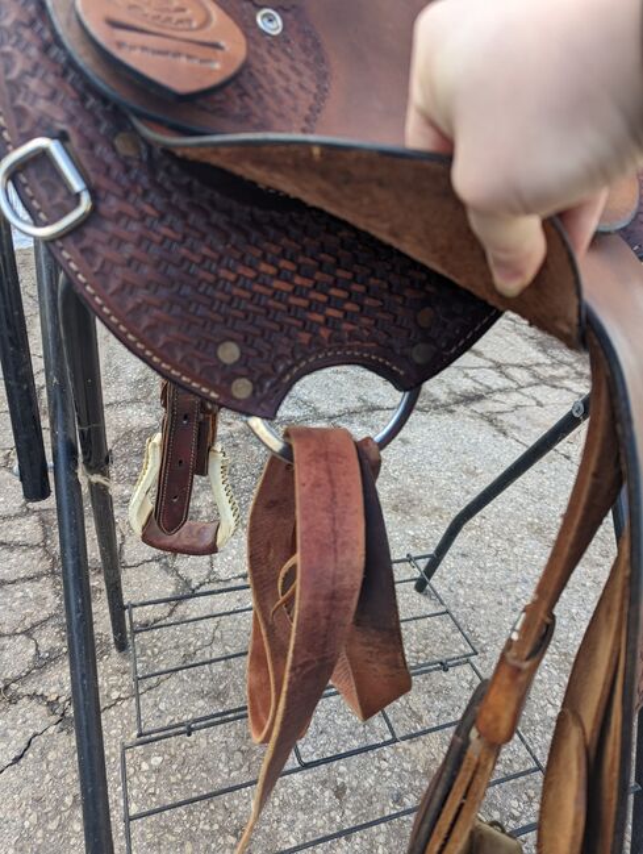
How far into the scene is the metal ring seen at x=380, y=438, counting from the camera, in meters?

0.582 m, roughly.

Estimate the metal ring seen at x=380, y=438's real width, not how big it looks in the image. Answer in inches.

It measures about 4.1 in.

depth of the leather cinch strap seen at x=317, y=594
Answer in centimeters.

I'd say 50.2 cm.

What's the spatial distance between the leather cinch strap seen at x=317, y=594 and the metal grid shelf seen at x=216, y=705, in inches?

I'd say 23.8 in.

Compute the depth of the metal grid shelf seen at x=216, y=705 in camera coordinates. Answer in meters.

About 1.035 m.

